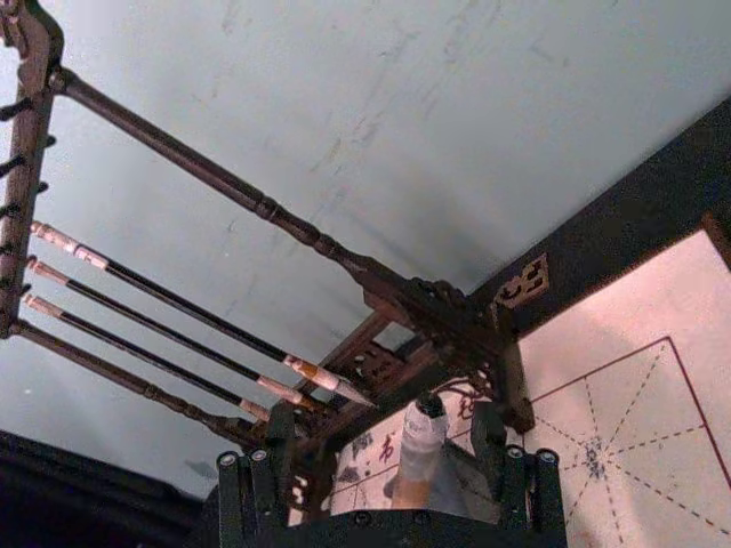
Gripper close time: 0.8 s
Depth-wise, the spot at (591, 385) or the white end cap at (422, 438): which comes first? the white end cap at (422, 438)
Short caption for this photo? Calligraphy brushes hanging on a wooden rack
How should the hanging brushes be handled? Gently, by the handles, keeping the bristles untouched
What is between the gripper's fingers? A pale, cylindrical object with a dark tip is between the gripper's fingers.
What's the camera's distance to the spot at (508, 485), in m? 0.126 meters
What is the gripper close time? The gripper close time is 0.8 s.
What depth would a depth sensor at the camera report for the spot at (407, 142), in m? 0.337 meters
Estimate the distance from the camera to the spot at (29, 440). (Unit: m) 0.864 meters
